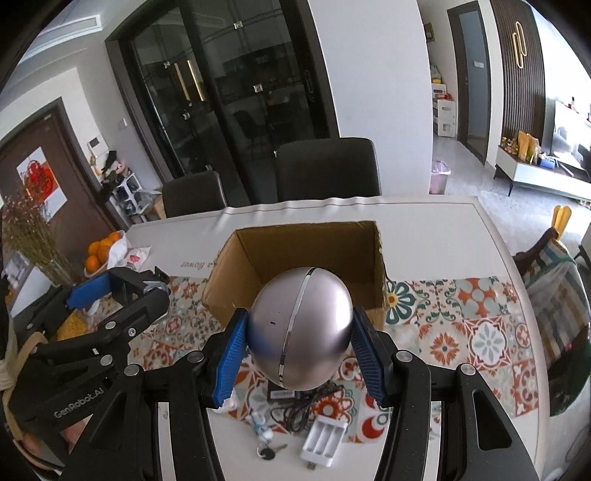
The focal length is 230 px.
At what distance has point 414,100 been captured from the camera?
0.966 meters

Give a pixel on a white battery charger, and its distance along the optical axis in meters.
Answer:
(323, 437), 0.245 meters

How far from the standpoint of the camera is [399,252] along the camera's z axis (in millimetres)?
455

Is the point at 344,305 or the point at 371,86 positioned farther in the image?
the point at 371,86

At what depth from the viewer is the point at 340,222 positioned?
326 millimetres

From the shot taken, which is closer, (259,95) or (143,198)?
(259,95)

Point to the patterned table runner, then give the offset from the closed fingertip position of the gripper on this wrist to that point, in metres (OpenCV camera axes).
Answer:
(462, 315), offset (0.290, 0.070, 0.190)

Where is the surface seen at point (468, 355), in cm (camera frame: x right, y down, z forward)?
(27.7, 16.3, 26.9)

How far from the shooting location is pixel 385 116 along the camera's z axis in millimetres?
1093

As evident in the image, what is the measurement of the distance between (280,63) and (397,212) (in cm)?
123.7

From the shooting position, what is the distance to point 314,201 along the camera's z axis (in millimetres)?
651

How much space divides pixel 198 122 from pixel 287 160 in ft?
3.959

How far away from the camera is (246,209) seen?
71.9cm

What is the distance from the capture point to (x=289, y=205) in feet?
2.200

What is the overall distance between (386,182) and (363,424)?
146.2 cm

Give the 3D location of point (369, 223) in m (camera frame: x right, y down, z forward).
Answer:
(0.101, -0.045, 0.312)

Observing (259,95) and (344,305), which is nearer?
(344,305)

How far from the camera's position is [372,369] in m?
0.075

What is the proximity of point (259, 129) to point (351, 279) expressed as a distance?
4.633 ft
